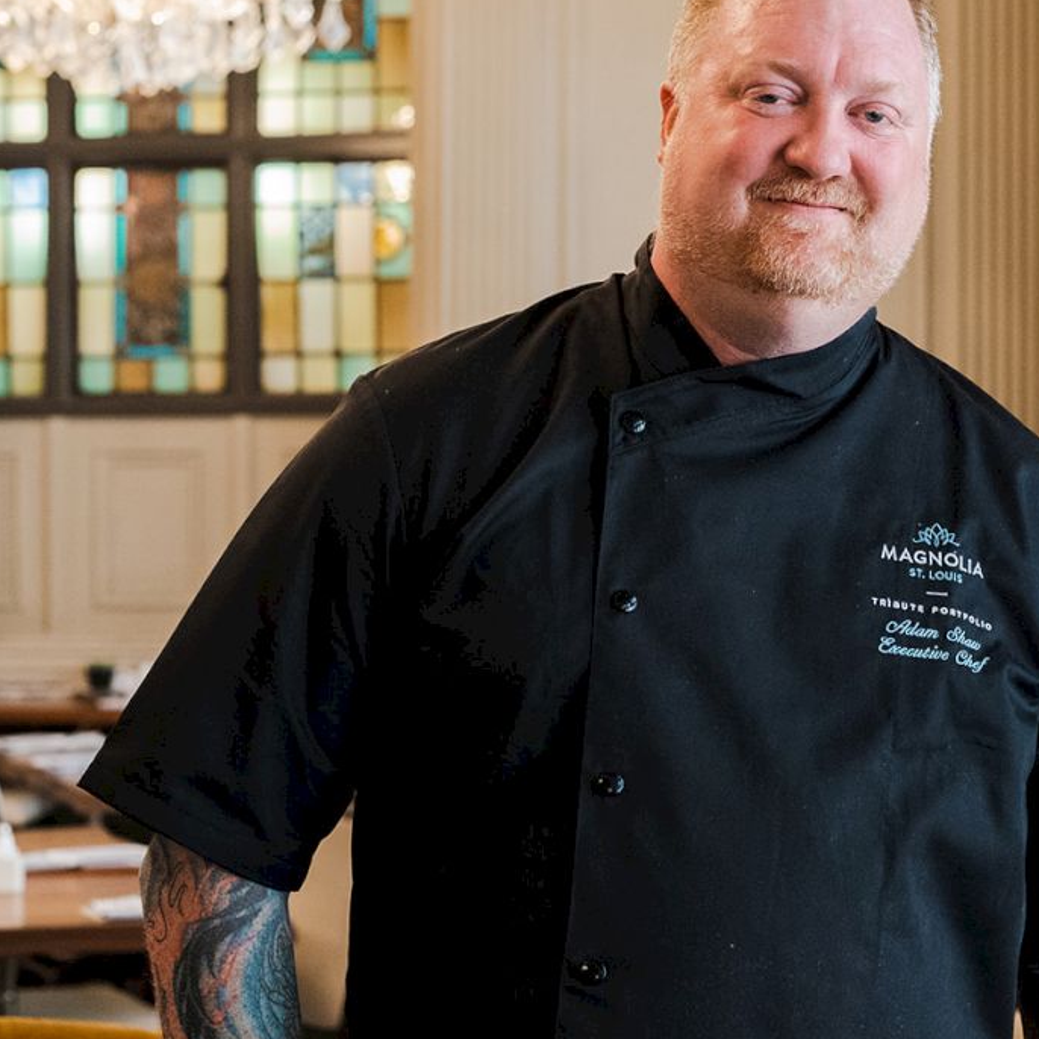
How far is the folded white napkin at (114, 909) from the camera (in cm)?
449.6
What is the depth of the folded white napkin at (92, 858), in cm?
501.2
